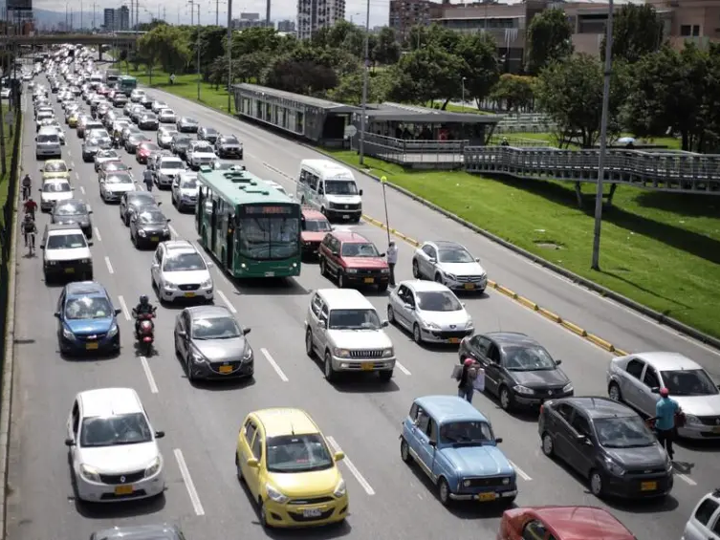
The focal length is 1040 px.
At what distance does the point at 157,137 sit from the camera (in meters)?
76.5

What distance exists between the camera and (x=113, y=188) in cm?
5120

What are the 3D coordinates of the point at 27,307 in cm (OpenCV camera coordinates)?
(-1027, 115, 3222)

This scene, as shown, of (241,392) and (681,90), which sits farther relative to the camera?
(681,90)

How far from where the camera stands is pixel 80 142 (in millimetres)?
77755

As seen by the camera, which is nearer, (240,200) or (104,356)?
(104,356)

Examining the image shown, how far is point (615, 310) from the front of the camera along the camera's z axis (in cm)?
3516

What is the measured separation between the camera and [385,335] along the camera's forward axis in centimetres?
2650

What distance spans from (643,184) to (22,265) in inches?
1162

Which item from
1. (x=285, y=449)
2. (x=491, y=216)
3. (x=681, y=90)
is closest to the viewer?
(x=285, y=449)

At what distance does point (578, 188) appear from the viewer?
55713 millimetres

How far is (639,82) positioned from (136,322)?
4536cm

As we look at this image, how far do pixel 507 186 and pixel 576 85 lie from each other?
1168cm

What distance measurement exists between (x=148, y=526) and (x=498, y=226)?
34636 millimetres

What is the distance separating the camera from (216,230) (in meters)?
37.9

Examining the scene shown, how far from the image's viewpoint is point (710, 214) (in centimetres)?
5560

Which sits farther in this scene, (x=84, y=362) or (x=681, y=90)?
(x=681, y=90)

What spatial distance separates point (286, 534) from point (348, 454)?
399 cm

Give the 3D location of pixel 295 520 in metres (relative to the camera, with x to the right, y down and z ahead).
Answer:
(-1.05, 4.11, 17.13)

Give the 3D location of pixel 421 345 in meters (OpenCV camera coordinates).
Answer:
(1.73, 2.14, 29.53)

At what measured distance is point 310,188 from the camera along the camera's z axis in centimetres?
4938

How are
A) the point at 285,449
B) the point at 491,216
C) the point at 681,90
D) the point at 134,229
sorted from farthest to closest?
the point at 681,90, the point at 491,216, the point at 134,229, the point at 285,449

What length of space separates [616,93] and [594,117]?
2589 mm
